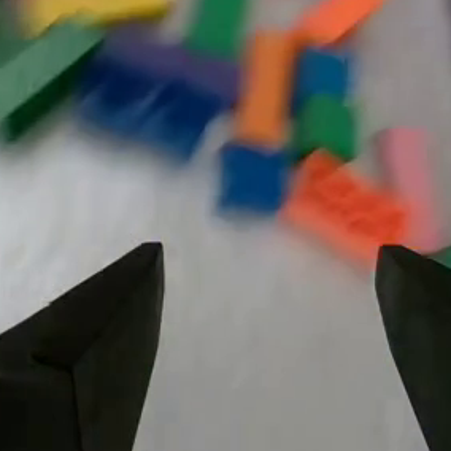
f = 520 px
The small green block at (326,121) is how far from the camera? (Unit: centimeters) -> about 26.9 centimeters
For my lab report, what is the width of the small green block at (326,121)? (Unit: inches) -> about 1.2 inches
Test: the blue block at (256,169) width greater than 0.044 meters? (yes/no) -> no
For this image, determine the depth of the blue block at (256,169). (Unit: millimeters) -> about 260 millimeters
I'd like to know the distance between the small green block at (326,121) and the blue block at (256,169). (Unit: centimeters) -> about 4.6 centimeters
